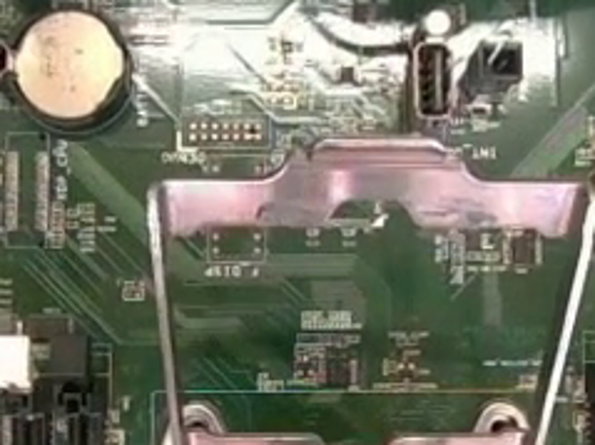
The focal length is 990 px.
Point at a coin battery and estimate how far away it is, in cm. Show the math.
Location: (73, 65)
Edge pixels: (27, 24), (118, 116)
Span in pixels = sqrt((118 - 27)^2 + (116 - 24)^2) = 129 px
True span: about 2.3 cm
Distance from the camera = focal length * true span / span in pixels = 990 * 2.3 / 129 = 17.7 cm
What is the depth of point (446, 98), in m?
0.17
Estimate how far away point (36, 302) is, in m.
0.18
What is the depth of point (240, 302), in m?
0.18
